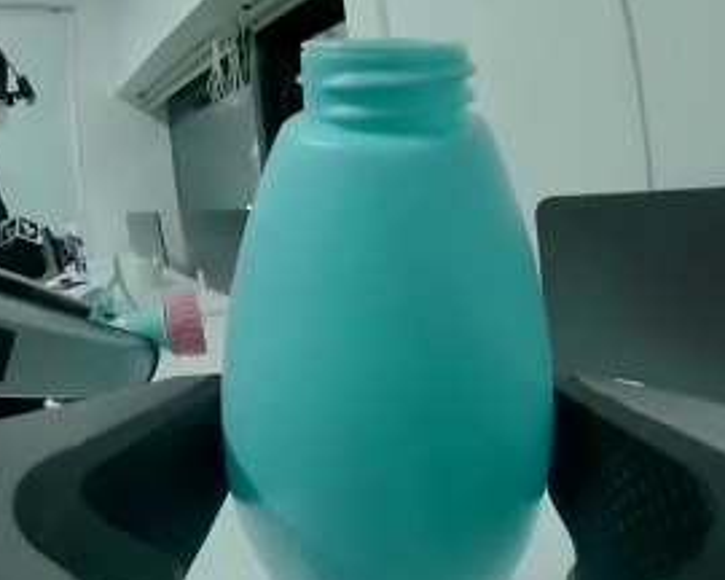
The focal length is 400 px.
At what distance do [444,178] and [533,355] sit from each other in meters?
0.045

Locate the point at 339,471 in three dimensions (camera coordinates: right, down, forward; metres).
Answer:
(-0.005, 0.036, 0.082)

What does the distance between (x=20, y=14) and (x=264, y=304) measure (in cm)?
296.6

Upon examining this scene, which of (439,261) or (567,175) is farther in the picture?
(567,175)

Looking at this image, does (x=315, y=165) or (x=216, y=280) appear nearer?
(x=315, y=165)

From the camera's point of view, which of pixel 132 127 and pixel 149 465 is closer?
pixel 149 465

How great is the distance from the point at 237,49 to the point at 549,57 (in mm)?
1328

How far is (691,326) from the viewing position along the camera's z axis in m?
0.318

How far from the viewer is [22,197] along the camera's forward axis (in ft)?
6.411

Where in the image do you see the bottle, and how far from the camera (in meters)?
(388, 342), 0.076 meters

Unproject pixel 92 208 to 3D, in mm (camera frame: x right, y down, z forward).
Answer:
(-1654, -412, 2220)

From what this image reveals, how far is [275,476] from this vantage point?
88 mm

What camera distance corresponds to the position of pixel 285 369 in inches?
3.30

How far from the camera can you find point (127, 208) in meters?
2.350

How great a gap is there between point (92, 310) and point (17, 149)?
2.626m

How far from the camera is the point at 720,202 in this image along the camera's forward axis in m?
0.262

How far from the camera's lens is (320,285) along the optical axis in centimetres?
7.9

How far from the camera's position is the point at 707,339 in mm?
311
